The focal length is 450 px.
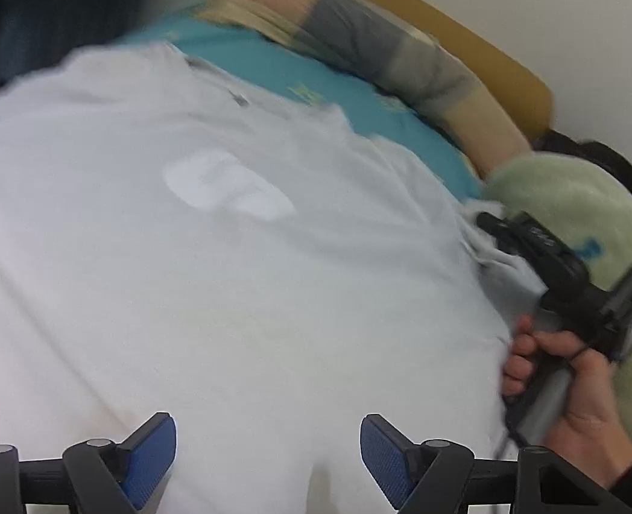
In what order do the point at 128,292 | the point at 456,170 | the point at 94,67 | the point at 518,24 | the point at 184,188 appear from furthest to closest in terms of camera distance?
the point at 518,24 → the point at 456,170 → the point at 94,67 → the point at 184,188 → the point at 128,292

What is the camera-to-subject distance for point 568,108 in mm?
1015

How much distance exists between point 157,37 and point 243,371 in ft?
1.562

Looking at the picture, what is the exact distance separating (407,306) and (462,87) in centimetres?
53.8

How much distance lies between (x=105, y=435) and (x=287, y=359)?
0.109 metres

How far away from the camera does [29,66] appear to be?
0.707 metres

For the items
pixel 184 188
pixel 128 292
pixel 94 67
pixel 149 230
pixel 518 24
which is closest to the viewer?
pixel 128 292

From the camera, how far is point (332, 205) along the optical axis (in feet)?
1.202

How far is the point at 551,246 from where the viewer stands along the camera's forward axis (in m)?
0.374

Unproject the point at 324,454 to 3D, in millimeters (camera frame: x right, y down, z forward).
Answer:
(6, 100, 213)

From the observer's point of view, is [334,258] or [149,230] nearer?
[149,230]

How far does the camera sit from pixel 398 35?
69.7 centimetres

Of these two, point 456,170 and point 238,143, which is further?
point 456,170

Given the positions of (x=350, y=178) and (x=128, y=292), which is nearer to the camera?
(x=128, y=292)

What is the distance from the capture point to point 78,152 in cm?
28.0

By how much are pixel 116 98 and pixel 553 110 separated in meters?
1.072

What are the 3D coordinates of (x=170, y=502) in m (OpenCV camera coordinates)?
(-0.059, 0.100, 0.158)

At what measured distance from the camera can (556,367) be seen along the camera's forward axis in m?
0.337

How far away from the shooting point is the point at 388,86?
0.713 meters

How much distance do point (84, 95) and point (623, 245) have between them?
541 millimetres

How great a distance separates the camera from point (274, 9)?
650 mm

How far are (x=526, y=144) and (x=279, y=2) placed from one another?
50.2 centimetres

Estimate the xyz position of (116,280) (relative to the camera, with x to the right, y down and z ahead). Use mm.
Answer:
(-107, 11, 224)
